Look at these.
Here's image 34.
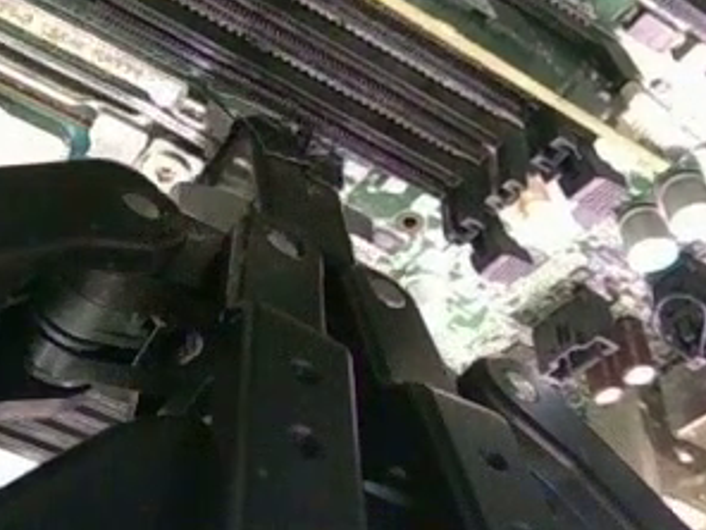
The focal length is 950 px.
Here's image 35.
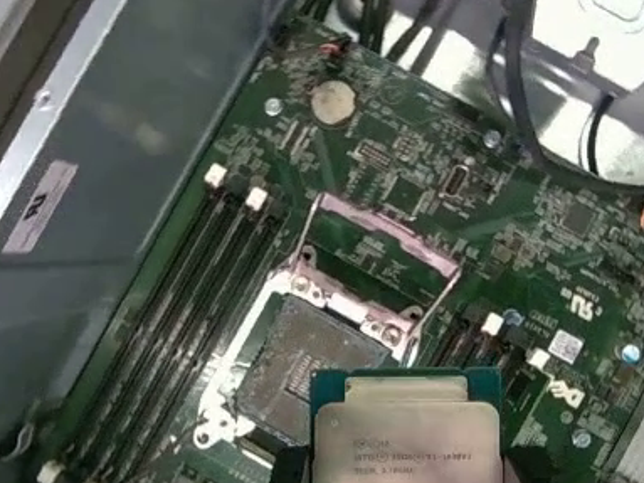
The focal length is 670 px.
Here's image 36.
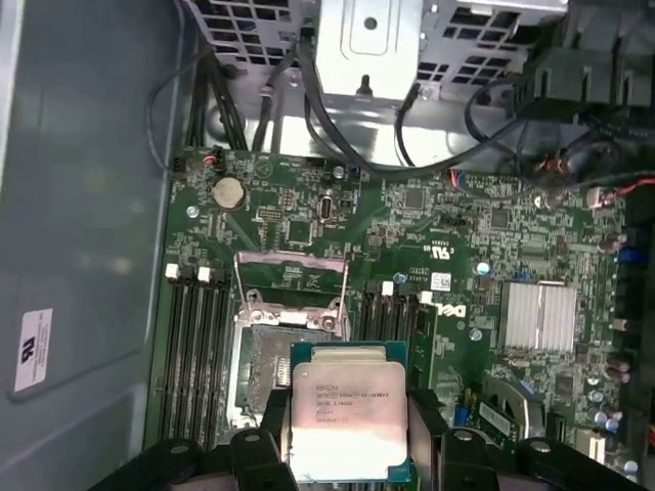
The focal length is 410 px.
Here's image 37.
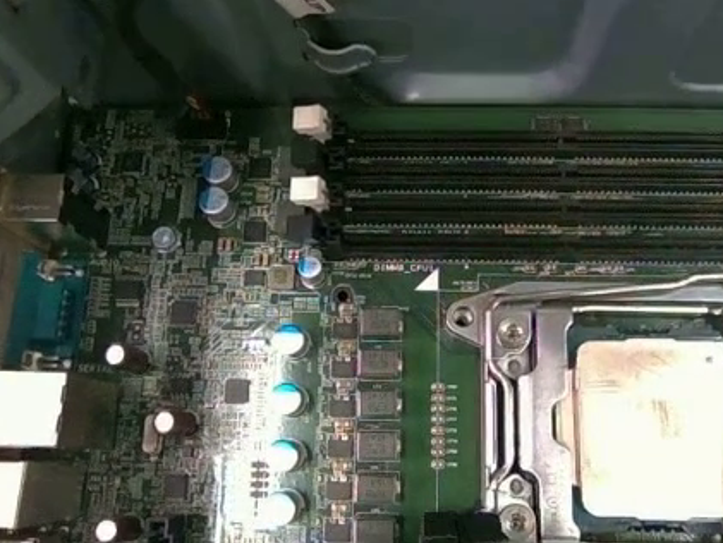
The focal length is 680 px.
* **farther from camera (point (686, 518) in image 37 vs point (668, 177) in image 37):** Point (668, 177) in image 37
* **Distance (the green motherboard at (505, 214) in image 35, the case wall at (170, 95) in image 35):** 15.3 centimeters
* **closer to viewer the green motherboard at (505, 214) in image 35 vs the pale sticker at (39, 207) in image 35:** The pale sticker
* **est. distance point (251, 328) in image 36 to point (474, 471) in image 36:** 19.0 centimeters
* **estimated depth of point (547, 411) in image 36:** 26.4 centimeters
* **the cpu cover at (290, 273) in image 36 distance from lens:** 26.9 centimeters
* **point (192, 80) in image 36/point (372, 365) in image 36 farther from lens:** Point (192, 80) in image 36
